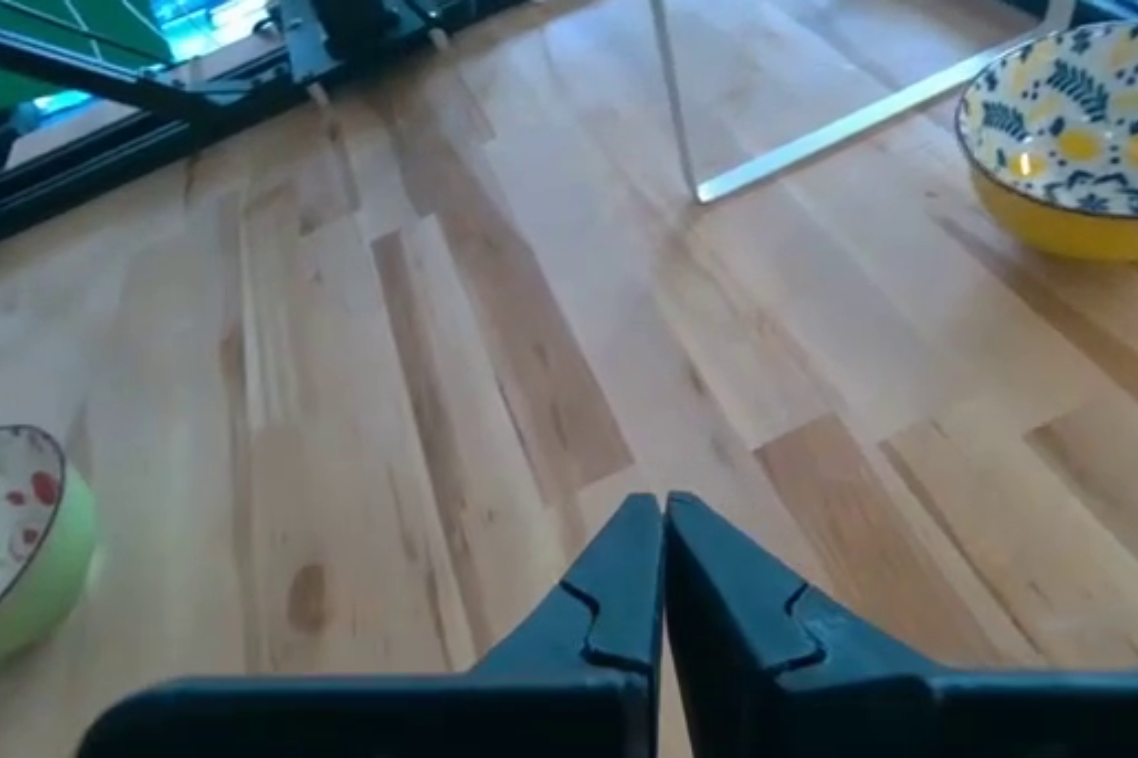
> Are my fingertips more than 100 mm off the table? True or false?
True.
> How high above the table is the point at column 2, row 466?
39 mm.
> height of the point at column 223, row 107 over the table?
22 mm.
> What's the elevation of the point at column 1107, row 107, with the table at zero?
28 mm.
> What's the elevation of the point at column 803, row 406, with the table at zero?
0 mm.
